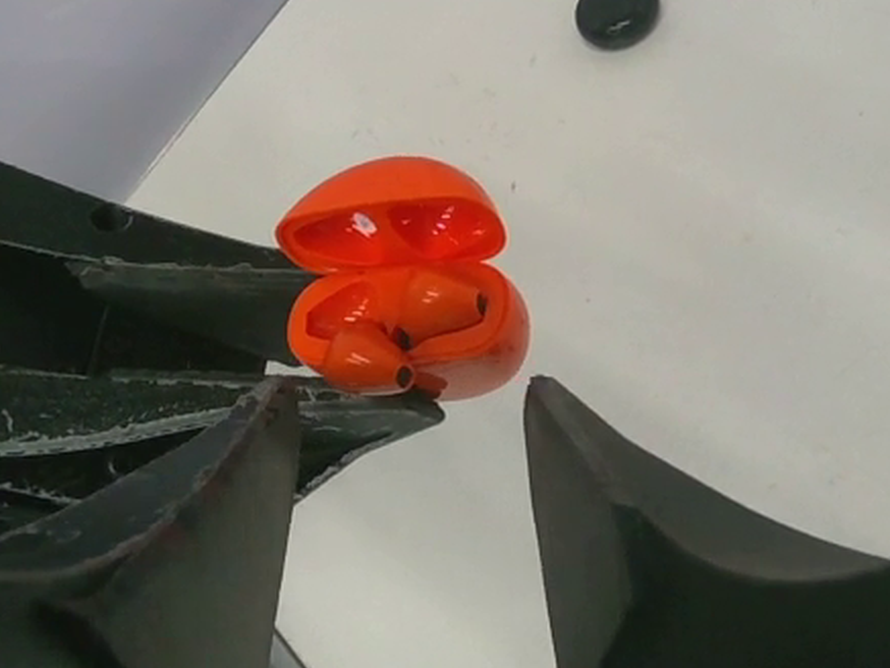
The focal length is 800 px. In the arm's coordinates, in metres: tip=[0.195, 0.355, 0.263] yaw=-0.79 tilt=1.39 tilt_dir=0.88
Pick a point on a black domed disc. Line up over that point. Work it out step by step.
Black domed disc: pixel (618, 5)
Going straight down, the gripper lands at: (671, 575)
Gap right in the picture ≈ 0.018 m (measured parallel to the ground, though from here the point appears left of the landing spot)
Gap up in the picture ≈ 0.313 m
Picture right, in the arm's axes = (cos(yaw), sin(yaw)) = (cos(-0.79), sin(-0.79)) = (0.704, -0.710)
Picture up, in the arm's axes = (-sin(yaw), cos(yaw)) = (0.710, 0.704)
Move = gap right * picture right + gap up * picture up = 0.018 * (0.704, -0.710) + 0.313 * (0.710, 0.704) = (0.235, 0.208) m
New position = tip + move = (0.195, 0.355) + (0.235, 0.208) = (0.430, 0.563) m
Length of the move = sqrt(0.235^2 + 0.208^2) = 0.314 m
Already lined up (within 0.02 m)? 0.314 >= 0.02, so no
